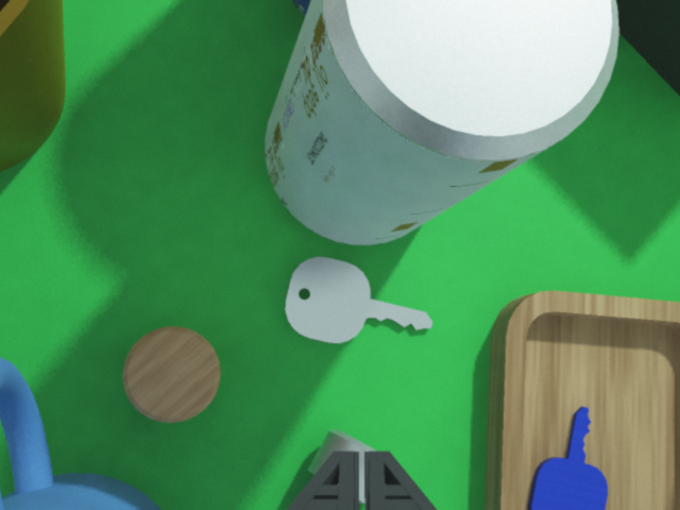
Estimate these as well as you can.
Question: how much farther is the tray located at [625, 392] compared to the cylinder located at [171, 374]
Answer: 57 mm

Question: how much farther is the point at [533, 410] compared to the can located at [427, 104]
Answer: 120 mm

Question: how much farther is the key located at [339, 303] compared to the point at [355, 208]
Answer: 47 mm

Question: Estimate how far the tray located at [625, 392] lies from the point at [582, 205] in the physical scene.
Answer: 70 mm

Question: From this vantage point, how far off is the point at [443, 302]?
Answer: 282 mm

Question: Could you estimate how far the point at [582, 205] is from the camera?
Answer: 297 mm

